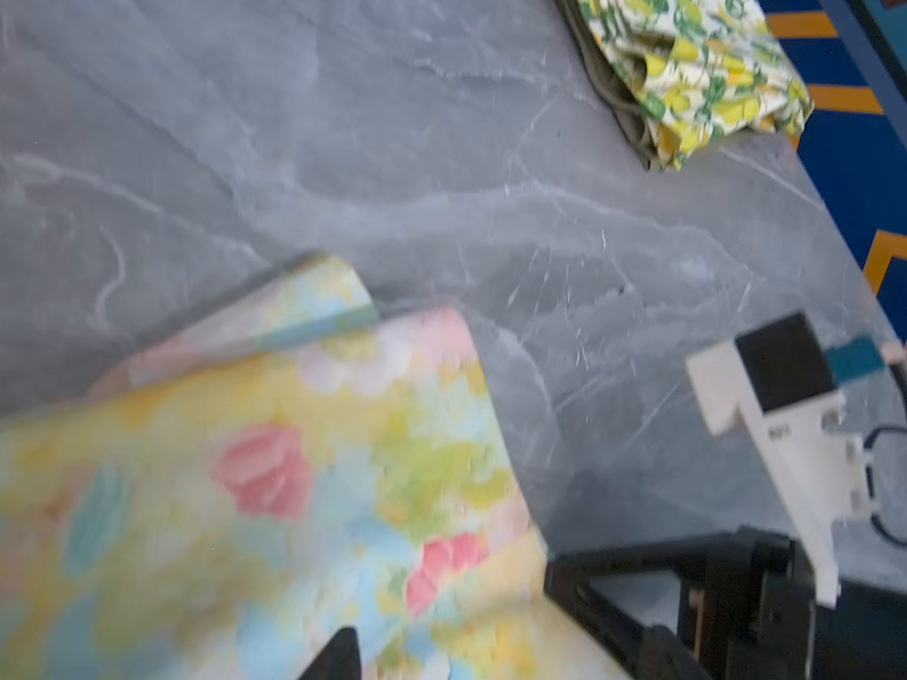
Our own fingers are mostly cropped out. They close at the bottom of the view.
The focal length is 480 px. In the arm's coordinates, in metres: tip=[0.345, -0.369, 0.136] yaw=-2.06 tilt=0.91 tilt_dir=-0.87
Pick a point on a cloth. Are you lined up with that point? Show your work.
Cloth: pixel (255, 525)
Going straight down, the gripper lands at: (391, 613)
Gap right in the image ≈ -0.053 m
Gap up in the image ≈ 0.029 m
Image right, in the arm's axes = (cos(yaw), sin(yaw)) = (cos(-2.06), sin(-2.06)) = (-0.470, -0.883)
Image up, in the arm's axes = (-sin(yaw), cos(yaw)) = (0.883, -0.470)
Move = gap right * image right + gap up * image up = -0.053 * (-0.470, -0.883) + 0.029 * (0.883, -0.470) = (0.051, 0.033) m
New position = tip + move = (0.345, -0.369) + (0.051, 0.033) = (0.396, -0.336) m
Length of the move = sqrt(0.051^2 + 0.033^2) = 0.061 m
Lined up (within 0.02 m)? 0.061 >= 0.02, so no
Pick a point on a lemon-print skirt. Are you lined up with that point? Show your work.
Lemon-print skirt: pixel (687, 56)
Going straight down, the gripper lands at: (391, 613)
Gap right in the image ≈ 0.155 m
Gap up in the image ≈ 0.305 m
Image right, in the arm's axes = (cos(yaw), sin(yaw)) = (cos(-2.06), sin(-2.06)) = (-0.470, -0.883)
Image up, in the arm's axes = (-sin(yaw), cos(yaw)) = (0.883, -0.470)
Move = gap right * image right + gap up * image up = 0.155 * (-0.470, -0.883) + 0.305 * (0.883, -0.470) = (0.196, -0.280) m
New position = tip + move = (0.345, -0.369) + (0.196, -0.280) = (0.541, -0.649) m
Length of the move = sqrt(0.196^2 + (-0.280)^2) = 0.342 m
Lined up (within 0.02 m)? 0.342 >= 0.02, so no
